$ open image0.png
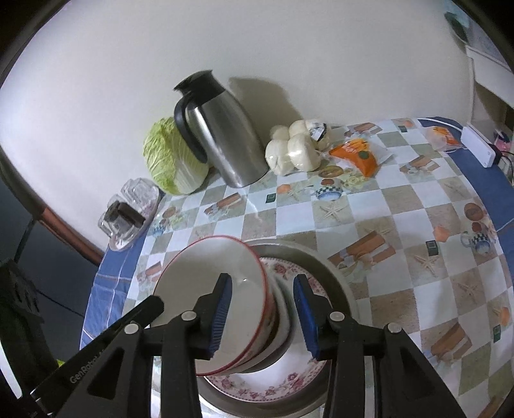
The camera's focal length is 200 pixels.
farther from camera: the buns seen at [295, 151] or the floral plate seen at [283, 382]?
the buns
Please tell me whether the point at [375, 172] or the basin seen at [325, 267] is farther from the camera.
the point at [375, 172]
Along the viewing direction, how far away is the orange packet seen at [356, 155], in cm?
roughly 32.3 centimeters
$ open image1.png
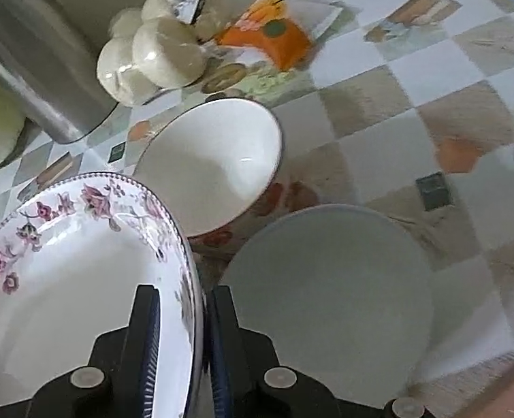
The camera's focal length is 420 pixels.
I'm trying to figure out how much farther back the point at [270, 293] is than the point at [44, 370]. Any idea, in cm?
roughly 5.9 centimeters
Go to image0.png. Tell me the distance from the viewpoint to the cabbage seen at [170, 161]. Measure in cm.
roughly 41.0 centimeters
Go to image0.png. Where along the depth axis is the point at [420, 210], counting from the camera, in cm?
roughly 24.7 centimeters
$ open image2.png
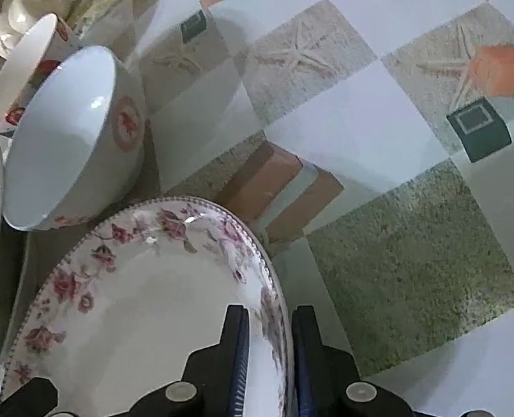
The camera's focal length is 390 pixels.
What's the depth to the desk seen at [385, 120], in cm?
roughly 15.6 centimeters
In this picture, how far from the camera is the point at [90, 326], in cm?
roughly 19.4 centimeters
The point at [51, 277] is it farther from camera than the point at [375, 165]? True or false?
true
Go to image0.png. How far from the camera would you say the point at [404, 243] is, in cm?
roughly 23.5 centimeters
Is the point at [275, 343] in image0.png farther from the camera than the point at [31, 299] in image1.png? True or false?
false
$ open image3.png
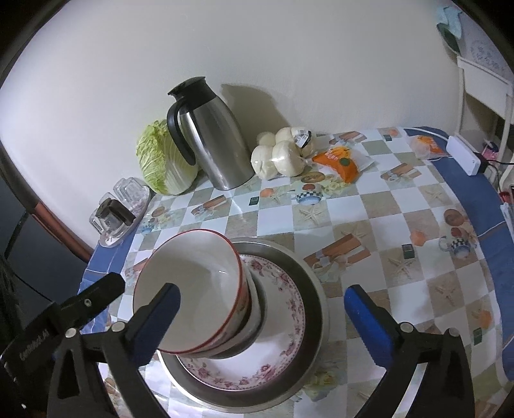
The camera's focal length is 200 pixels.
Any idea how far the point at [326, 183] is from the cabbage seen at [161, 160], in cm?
roughly 38.5 centimeters
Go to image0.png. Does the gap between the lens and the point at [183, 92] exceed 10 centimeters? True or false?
true
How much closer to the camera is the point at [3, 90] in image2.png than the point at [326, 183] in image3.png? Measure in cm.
8.2 centimeters
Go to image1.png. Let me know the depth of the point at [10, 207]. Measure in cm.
roughly 45.9 centimeters
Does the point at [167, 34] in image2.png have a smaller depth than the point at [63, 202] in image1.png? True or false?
false
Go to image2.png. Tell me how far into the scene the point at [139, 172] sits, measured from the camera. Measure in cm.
roughly 21.4 centimeters
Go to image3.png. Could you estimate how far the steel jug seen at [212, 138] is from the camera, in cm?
roughly 38.2 centimeters
